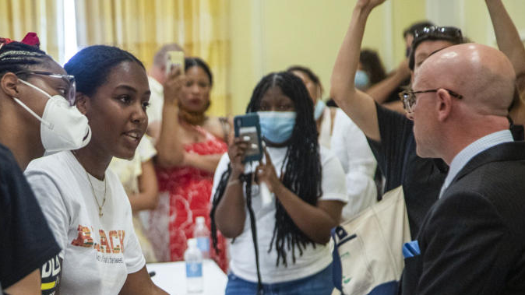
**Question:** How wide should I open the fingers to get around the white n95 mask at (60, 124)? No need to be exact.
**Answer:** 0.1m

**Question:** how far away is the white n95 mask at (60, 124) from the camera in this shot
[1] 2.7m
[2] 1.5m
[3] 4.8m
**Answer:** [1]

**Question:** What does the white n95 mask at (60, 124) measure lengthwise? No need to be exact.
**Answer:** 0.2m

